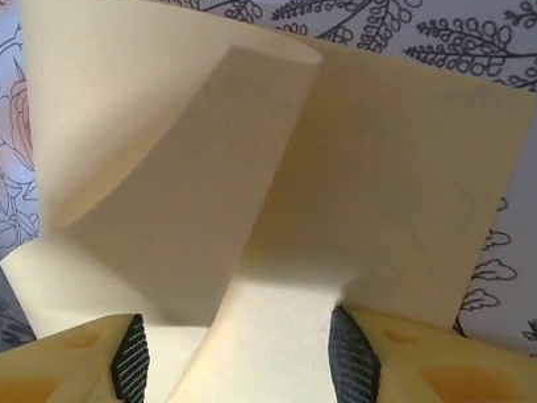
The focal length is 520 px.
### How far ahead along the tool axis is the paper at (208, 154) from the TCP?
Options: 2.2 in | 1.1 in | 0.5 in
0.5 in

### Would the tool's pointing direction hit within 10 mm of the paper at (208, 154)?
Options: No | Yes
No

